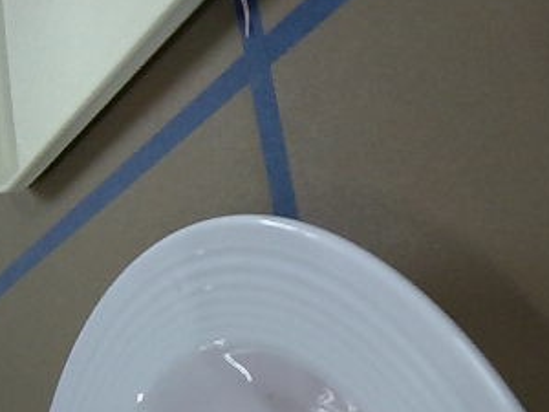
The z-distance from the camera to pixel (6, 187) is 14.8 inches.
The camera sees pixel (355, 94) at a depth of 8.7 inches.
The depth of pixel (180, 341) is 8.7 inches.
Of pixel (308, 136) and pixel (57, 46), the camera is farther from pixel (57, 46).
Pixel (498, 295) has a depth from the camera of 7.0 inches.
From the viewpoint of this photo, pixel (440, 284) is 7.6 inches away.
